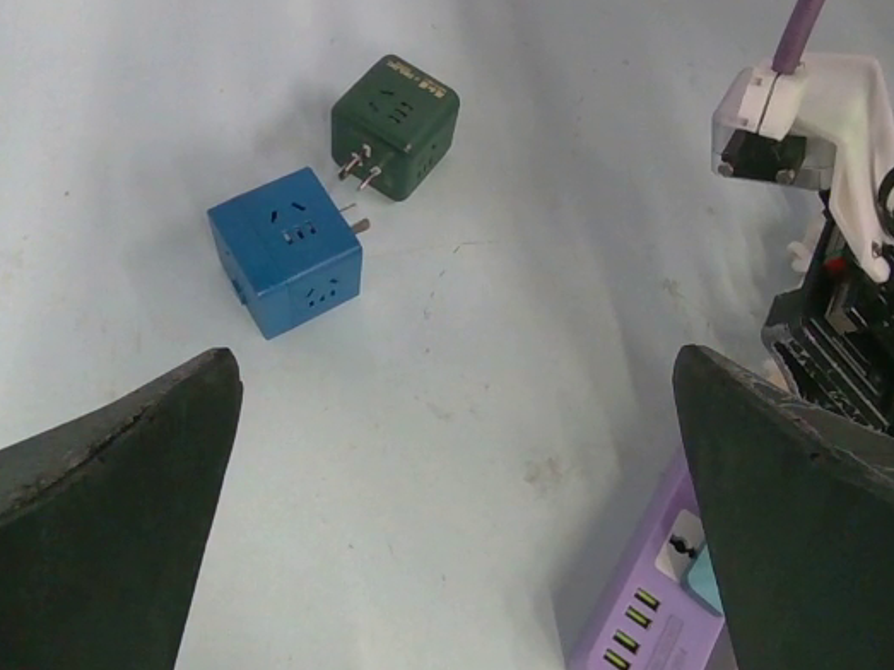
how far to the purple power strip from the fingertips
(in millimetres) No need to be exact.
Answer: Approximately 254 millimetres.
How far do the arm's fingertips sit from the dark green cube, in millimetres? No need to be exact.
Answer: The gap is 293 millimetres.
